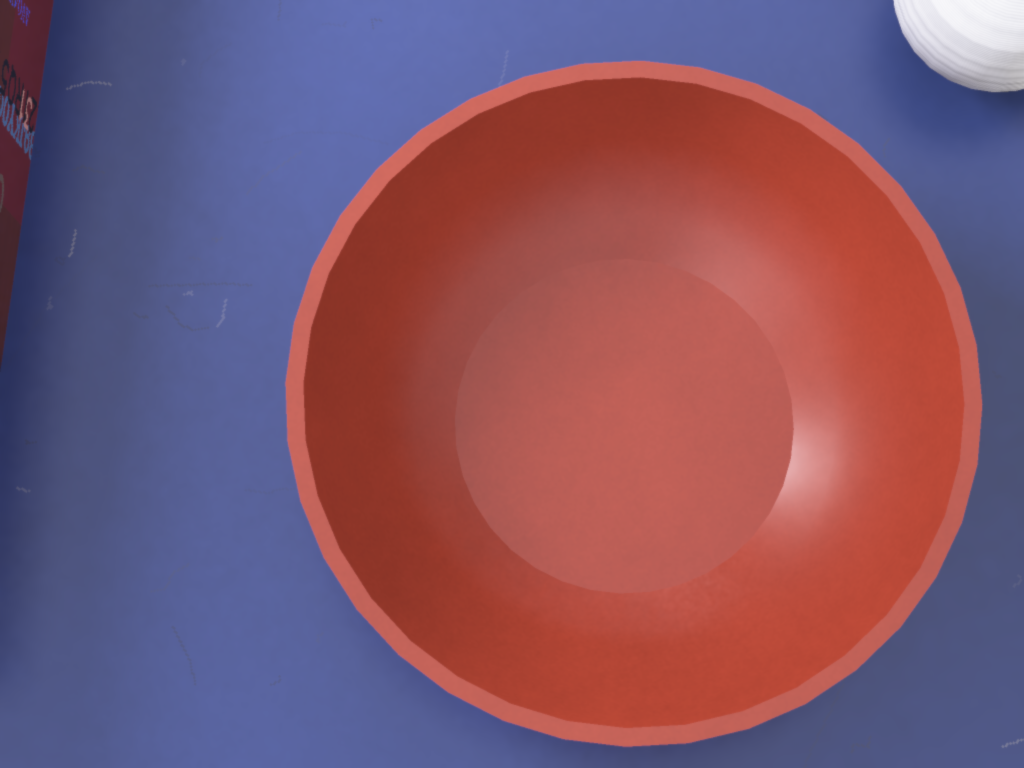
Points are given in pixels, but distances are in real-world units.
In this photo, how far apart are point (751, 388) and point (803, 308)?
1.7 centimetres

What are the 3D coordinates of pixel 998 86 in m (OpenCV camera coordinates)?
(0.088, -0.054, 0.390)

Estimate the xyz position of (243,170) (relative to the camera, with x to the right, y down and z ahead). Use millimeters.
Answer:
(-51, -40, 408)

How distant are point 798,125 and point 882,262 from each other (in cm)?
2.9

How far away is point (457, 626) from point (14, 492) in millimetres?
89

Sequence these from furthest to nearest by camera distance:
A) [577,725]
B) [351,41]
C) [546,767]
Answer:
1. [351,41]
2. [546,767]
3. [577,725]

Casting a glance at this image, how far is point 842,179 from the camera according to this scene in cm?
37.6

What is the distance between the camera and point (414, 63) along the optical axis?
0.411 m

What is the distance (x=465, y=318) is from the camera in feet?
1.298

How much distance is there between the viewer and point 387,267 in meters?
0.382

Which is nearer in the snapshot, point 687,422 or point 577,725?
point 577,725

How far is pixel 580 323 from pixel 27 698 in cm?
12.2

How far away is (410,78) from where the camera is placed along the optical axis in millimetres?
411

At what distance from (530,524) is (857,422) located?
0.062 m

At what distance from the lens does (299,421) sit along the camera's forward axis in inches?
14.30

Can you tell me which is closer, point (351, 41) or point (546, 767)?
point (546, 767)

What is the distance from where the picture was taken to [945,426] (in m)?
0.368

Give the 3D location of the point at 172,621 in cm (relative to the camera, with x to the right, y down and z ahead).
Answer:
(-6.2, 4.3, 39.2)

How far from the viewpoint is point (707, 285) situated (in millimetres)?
399

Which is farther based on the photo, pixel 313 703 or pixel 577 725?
pixel 313 703

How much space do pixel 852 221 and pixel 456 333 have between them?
7.4 cm

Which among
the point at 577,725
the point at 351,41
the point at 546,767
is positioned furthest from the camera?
the point at 351,41

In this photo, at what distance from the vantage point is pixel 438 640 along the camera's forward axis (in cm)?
36.4
